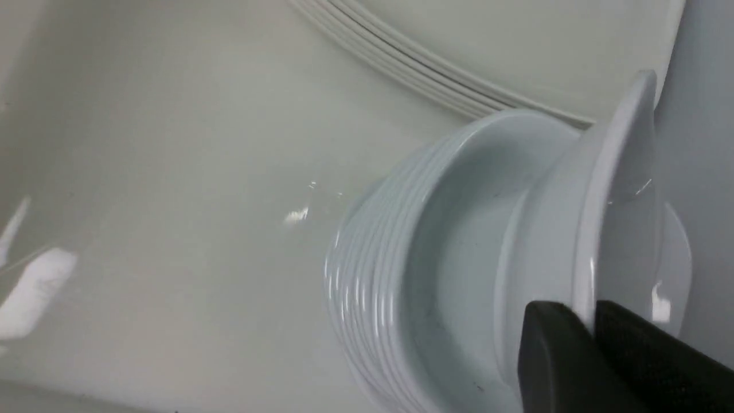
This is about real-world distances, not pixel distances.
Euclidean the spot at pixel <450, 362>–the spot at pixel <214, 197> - 14.7 centimeters
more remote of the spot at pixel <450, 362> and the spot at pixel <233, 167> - The spot at pixel <233, 167>
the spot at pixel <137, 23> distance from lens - 27.7 centimeters
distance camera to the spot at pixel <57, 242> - 24.6 centimeters
